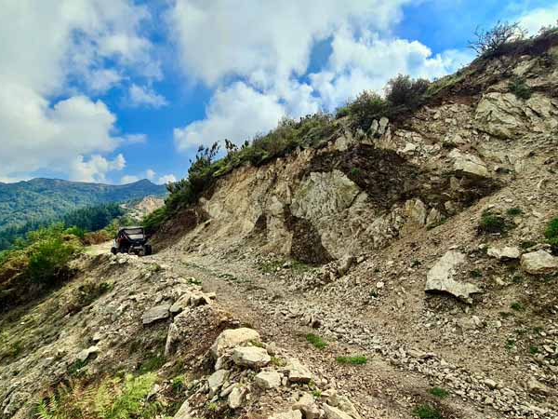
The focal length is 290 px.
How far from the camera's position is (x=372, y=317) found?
9456mm

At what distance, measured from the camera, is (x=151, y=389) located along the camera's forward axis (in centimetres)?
594

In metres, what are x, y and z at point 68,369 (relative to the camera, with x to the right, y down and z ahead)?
(-6.23, 4.72, 8.69)

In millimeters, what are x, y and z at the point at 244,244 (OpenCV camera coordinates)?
(-2255, 2257, 19129)

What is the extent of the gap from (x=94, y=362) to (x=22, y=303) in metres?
17.9

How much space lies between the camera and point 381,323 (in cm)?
904

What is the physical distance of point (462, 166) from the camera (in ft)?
43.7

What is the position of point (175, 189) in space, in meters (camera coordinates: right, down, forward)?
(-13.17, -2.56, 37.39)

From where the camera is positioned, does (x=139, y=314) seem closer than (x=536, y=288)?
No

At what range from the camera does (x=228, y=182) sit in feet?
86.4

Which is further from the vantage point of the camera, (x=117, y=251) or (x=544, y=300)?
(x=117, y=251)

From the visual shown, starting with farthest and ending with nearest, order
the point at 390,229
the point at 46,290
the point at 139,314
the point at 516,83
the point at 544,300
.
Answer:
1. the point at 46,290
2. the point at 516,83
3. the point at 390,229
4. the point at 139,314
5. the point at 544,300

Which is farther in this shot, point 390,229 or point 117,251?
point 117,251

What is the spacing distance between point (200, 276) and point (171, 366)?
27.1ft

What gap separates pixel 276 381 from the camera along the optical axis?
16.3 feet

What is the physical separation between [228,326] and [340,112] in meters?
17.8

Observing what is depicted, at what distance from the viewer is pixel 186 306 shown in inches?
351

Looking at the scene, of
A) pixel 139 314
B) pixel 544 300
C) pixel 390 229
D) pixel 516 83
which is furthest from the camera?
pixel 516 83

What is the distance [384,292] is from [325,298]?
2.29 metres

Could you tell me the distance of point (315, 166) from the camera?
18215 mm

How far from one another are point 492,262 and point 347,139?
1050 centimetres

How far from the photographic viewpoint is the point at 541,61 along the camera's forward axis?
51.1 feet

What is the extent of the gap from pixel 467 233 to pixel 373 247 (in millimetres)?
3574
